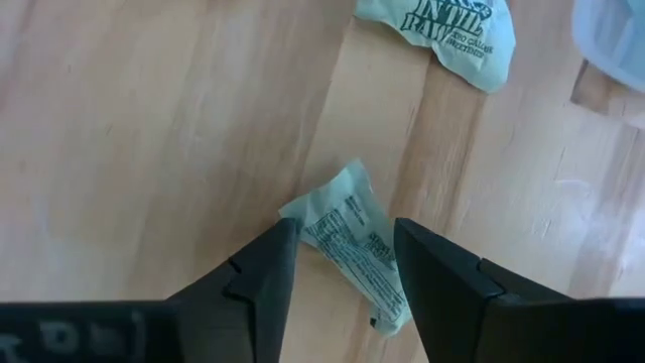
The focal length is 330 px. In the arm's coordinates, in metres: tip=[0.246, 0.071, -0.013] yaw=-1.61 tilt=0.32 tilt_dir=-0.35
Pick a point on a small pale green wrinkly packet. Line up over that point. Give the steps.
Small pale green wrinkly packet: pixel (348, 230)
Going straight down, the gripper lands at: (353, 235)
Gap right in the picture ~ -0.002 m
Gap up in the picture ~ 0.002 m
Picture right, in the arm's axes = (cos(yaw), sin(yaw)) = (cos(-1.61), sin(-1.61)) = (-0.039, -0.999)
Picture up, in the arm's axes = (-sin(yaw), cos(yaw)) = (0.999, -0.039)
Move = gap right * picture right + gap up * picture up = -0.002 * (-0.039, -0.999) + 0.002 * (0.999, -0.039) = (0.002, 0.002) m
Goal = tip + move = (0.246, 0.071) + (0.002, 0.002) = (0.248, 0.073) m
Length of the move = sqrt(0.002**2 + 0.002**2) = 0.003 m
Lined up to begin with (within 0.02 m)? 0.003 < 0.02, so yes
